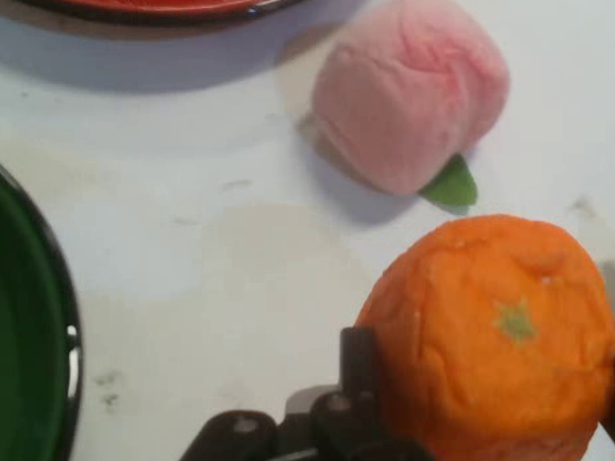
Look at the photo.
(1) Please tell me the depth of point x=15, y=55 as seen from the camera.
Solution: Estimated at 33.0 cm.
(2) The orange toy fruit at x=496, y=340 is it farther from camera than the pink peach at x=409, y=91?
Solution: No
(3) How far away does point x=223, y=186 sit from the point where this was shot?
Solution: 31.4 cm, roughly.
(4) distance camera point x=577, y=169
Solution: It's about 33.9 cm away.
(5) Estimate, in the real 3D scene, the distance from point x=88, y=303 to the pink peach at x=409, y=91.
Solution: Close to 13.5 cm.
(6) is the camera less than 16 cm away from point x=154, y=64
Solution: No
